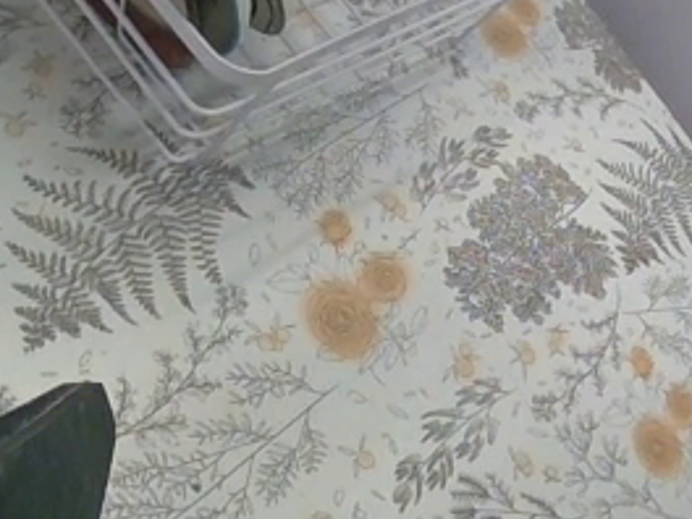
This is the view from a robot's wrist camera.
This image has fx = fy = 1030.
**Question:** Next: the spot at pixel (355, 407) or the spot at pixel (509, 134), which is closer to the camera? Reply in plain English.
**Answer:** The spot at pixel (355, 407).

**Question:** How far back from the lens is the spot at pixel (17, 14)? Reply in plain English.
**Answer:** Approximately 54.0 centimetres.

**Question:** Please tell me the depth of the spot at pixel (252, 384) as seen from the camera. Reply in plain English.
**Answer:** 50.7 centimetres, roughly.

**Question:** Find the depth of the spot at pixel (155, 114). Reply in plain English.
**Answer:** I'd say 55.1 centimetres.

